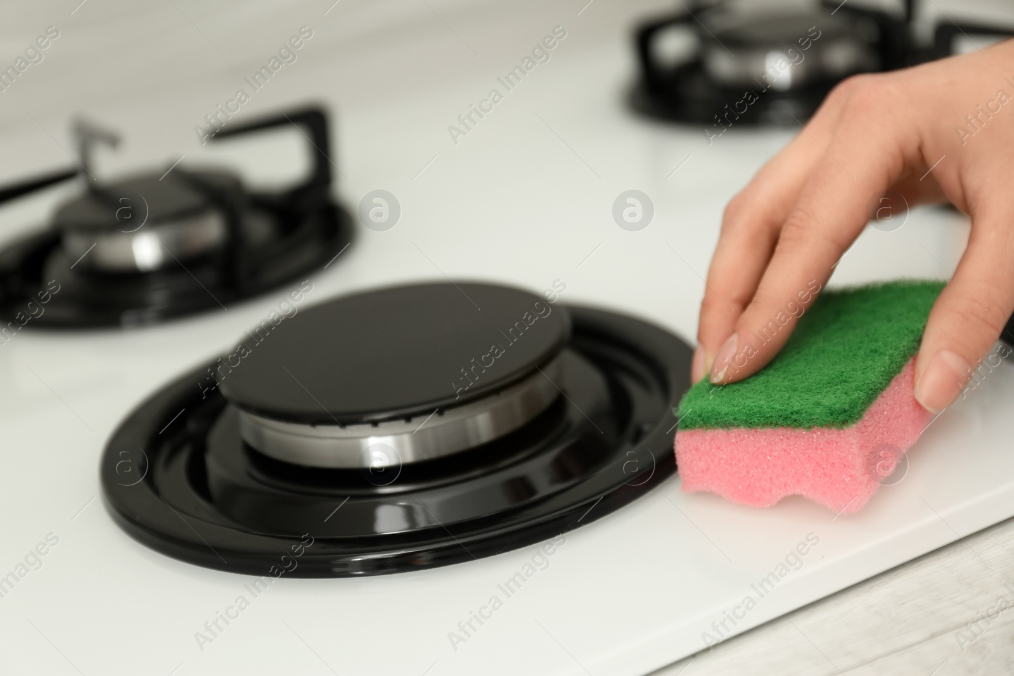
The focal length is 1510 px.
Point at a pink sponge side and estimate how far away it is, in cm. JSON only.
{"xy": [805, 454], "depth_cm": 37.0}
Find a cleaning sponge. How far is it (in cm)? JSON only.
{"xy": [815, 405], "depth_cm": 36.8}
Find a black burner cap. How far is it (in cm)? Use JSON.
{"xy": [393, 353], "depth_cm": 42.6}
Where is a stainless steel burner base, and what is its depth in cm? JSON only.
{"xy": [403, 431], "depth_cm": 39.6}
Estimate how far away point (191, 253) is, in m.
0.557
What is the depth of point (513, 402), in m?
0.413
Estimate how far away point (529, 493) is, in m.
0.391
